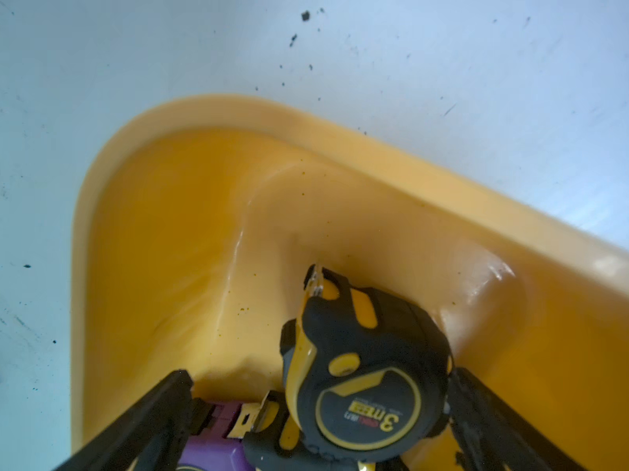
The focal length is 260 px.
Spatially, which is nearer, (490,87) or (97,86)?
(490,87)

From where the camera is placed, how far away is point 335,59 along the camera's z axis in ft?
0.32

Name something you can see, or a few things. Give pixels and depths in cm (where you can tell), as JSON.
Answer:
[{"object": "black-yellow tape measure", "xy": [372, 326], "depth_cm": 9.4}, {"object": "storage box", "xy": [313, 122]}]

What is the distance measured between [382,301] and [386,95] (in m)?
0.07

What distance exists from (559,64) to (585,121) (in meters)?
0.02

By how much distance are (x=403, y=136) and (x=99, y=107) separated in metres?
0.15

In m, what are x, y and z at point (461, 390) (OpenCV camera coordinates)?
(0.049, 0.048, 0.087)

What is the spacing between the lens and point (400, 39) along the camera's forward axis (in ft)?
0.30

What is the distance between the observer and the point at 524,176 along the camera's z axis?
0.302 feet

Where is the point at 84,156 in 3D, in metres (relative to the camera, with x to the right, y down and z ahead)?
(-0.125, -0.041, 0.146)

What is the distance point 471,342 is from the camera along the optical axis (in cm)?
11.5

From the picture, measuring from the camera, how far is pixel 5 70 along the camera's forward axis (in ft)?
0.47

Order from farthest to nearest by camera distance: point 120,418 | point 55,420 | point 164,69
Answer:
point 55,420 → point 164,69 → point 120,418

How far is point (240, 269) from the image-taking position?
138mm

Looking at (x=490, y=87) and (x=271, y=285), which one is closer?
(x=490, y=87)

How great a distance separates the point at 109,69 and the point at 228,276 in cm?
10.9

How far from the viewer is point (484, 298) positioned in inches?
4.23

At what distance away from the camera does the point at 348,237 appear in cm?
11.6
